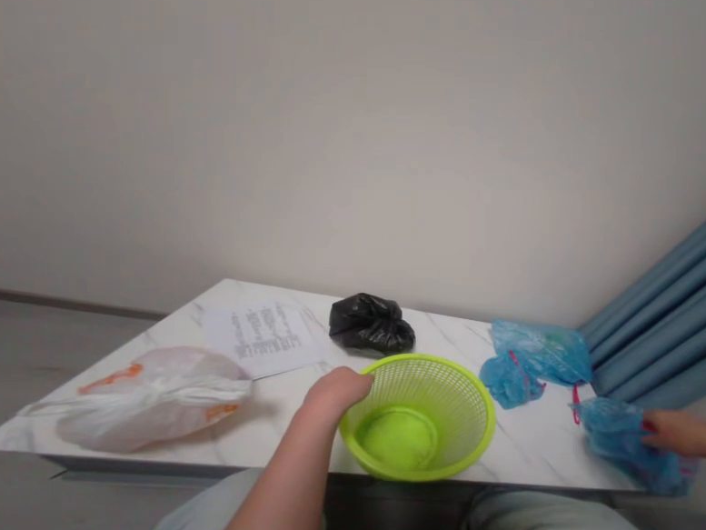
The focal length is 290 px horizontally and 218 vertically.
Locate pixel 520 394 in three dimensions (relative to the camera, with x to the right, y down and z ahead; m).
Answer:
(0.396, 0.427, 0.582)

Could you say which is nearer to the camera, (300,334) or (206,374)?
(206,374)

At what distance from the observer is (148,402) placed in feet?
1.505

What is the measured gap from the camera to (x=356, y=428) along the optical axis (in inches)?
22.56

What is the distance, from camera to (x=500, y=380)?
62.3 centimetres

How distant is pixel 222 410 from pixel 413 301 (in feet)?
4.096

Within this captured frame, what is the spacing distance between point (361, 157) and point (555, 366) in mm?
1926

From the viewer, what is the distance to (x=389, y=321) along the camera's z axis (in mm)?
739

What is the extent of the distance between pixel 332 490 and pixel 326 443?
1.446 ft

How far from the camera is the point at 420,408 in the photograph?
23.56 inches

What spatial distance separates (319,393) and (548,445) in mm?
611

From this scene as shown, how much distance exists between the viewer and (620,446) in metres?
0.391

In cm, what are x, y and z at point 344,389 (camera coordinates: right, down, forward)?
(-1.3, 20.6, 36.1)

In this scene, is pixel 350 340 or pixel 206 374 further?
pixel 350 340

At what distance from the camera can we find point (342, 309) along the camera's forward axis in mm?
745

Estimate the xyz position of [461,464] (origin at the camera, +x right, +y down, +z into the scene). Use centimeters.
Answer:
(14.3, 38.1, 34.6)

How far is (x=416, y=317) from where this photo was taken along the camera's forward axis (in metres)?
0.969

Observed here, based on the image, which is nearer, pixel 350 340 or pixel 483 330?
pixel 350 340

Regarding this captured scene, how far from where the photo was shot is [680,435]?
0.210 metres

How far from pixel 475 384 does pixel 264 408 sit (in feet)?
1.468

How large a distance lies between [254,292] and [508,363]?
0.809 m
